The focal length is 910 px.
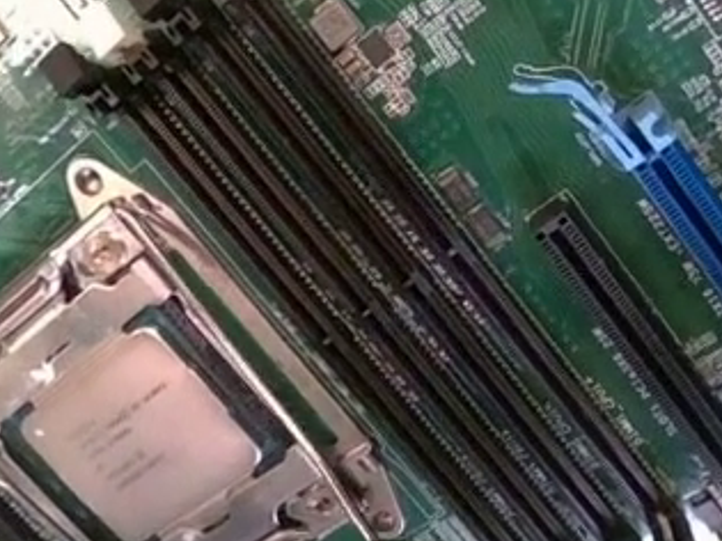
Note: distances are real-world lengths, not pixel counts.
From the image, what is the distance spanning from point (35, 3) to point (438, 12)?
0.075 metres

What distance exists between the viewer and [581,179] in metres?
0.166

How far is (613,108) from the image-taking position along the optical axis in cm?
14.7

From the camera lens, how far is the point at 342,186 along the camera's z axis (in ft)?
0.546

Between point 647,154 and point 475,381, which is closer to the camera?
point 647,154

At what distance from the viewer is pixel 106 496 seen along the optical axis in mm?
193

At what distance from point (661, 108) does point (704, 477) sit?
7.7 centimetres

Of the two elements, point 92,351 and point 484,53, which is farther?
point 92,351

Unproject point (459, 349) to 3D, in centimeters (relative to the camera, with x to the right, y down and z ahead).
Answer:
(1.9, 1.5, 17.4)

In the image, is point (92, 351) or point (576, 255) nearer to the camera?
point (576, 255)

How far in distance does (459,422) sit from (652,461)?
0.040m

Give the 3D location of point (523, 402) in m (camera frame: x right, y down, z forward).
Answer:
(0.032, 0.026, 0.176)

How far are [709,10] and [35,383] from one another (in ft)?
0.483

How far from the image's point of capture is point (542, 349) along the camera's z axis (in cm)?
17.2

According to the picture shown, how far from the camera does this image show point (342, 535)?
0.196 m

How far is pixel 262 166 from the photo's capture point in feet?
0.546

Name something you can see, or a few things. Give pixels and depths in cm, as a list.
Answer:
- green motherboard (505,122): 16.5 cm
- cpu cover (46,306): 18.3 cm

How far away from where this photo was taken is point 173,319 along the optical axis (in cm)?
18.1
